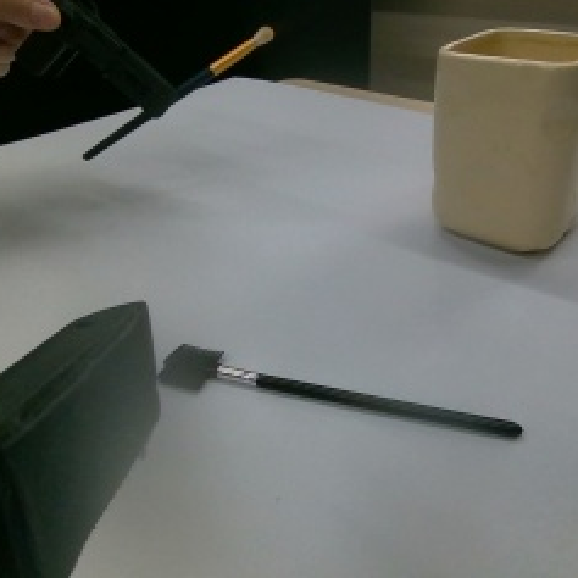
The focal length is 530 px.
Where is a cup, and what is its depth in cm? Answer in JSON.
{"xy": [525, 81], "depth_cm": 26.0}
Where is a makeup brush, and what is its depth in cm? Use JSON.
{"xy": [181, 89], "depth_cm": 36.4}
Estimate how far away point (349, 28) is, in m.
1.382
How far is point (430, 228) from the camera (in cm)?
35.3
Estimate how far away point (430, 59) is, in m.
1.681
